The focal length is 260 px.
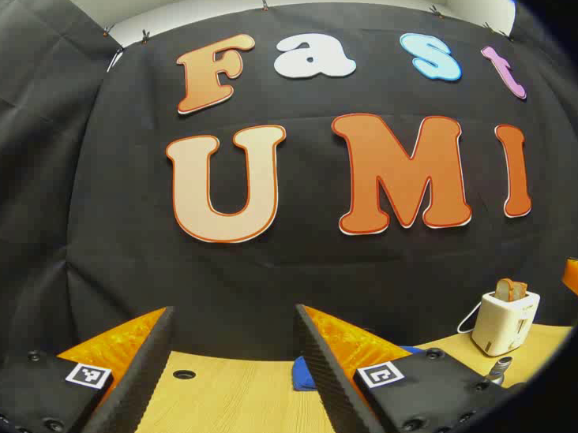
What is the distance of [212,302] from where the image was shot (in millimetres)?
571

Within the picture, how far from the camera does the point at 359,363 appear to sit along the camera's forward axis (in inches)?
3.33

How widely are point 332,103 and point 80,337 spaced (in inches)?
40.51

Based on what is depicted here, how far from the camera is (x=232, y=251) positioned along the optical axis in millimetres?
570

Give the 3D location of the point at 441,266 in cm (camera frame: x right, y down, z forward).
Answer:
(38.6, 14.2, 53.6)

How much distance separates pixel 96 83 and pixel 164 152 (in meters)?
0.461

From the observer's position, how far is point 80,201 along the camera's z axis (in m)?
0.527

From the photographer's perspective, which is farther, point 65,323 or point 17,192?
point 65,323

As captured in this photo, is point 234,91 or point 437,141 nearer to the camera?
point 437,141

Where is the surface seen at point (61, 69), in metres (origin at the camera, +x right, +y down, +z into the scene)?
(-0.669, -0.529, 0.405)

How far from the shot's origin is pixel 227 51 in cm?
60.1

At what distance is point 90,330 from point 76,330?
0.168ft

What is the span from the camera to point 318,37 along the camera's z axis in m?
0.581

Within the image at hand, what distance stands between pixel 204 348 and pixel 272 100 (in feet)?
2.518

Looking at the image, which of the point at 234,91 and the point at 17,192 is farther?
the point at 234,91

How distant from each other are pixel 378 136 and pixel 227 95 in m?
0.408

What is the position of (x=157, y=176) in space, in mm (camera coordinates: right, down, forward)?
(-344, -121, 593)

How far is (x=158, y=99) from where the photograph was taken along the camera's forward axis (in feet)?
2.004

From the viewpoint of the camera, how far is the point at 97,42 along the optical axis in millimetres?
521

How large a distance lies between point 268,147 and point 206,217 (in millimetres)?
241

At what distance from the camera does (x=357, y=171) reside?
21.46 inches
